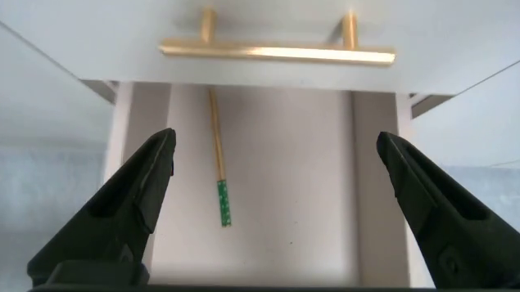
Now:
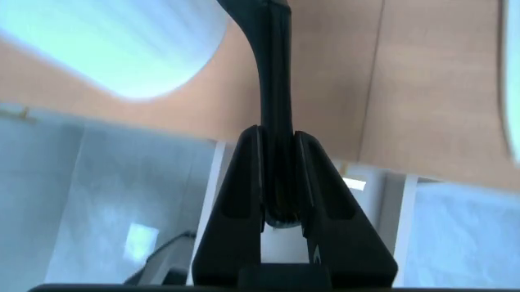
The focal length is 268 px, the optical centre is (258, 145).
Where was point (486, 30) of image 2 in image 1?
out of view
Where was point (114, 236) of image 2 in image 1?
out of view
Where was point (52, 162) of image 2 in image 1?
out of view
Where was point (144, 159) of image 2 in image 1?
[25, 186]
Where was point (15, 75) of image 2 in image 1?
out of view
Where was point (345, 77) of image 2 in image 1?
out of view
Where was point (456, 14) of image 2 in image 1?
out of view
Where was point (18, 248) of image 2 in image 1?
out of view
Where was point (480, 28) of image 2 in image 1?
out of view
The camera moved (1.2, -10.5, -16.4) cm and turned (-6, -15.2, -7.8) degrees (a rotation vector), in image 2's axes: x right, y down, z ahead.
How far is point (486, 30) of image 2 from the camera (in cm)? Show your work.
Same point in image 1: out of view, so can't triangulate
Depth by eye ≈ 20.4 cm
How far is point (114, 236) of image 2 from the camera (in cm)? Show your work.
Same point in image 1: out of view, so can't triangulate
Depth by eye ≈ 109.5 cm
